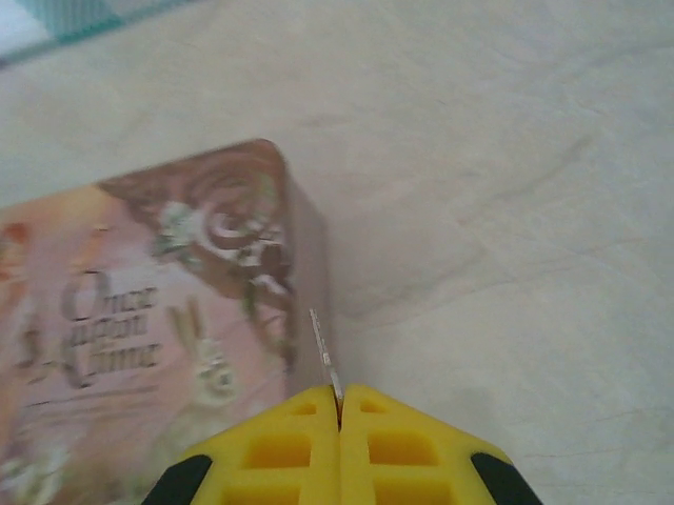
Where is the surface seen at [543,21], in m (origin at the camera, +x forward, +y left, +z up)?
(0.289, -0.150, 0.164)

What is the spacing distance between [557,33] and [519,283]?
7.21 inches

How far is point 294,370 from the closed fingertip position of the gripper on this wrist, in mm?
77

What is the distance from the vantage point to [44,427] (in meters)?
0.192

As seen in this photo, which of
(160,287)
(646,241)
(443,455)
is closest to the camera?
(443,455)

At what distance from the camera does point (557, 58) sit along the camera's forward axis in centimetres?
27.6

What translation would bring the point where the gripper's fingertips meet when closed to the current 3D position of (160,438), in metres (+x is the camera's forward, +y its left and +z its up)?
(0.080, 0.074, -0.043)

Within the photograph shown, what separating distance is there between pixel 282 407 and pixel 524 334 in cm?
18.4

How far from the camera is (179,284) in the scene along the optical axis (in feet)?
0.646

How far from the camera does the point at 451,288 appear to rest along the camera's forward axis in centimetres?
24.4

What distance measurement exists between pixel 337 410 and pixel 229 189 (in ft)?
0.499

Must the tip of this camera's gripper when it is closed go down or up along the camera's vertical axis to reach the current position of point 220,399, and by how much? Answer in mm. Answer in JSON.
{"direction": "down", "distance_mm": 25}

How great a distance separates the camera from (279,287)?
7.15 inches

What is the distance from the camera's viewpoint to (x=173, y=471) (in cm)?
6.1

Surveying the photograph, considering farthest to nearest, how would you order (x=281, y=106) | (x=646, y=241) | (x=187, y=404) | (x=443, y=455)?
(x=281, y=106) → (x=646, y=241) → (x=187, y=404) → (x=443, y=455)

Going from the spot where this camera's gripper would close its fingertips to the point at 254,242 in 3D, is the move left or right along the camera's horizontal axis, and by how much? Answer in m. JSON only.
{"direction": "left", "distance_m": 0.038}

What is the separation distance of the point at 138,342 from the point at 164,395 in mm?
30

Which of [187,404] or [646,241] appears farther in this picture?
[646,241]

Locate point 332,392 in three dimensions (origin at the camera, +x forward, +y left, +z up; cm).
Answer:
(8.7, 0.0, -2.9)

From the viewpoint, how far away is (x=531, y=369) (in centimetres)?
21.8

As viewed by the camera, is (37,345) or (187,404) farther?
(37,345)

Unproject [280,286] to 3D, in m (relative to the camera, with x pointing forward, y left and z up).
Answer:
(0.182, 0.023, -0.014)

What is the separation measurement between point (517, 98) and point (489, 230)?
0.322 feet

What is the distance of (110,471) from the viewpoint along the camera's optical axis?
0.573ft

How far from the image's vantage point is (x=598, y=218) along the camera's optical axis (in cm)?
23.4

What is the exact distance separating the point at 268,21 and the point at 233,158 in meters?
0.228
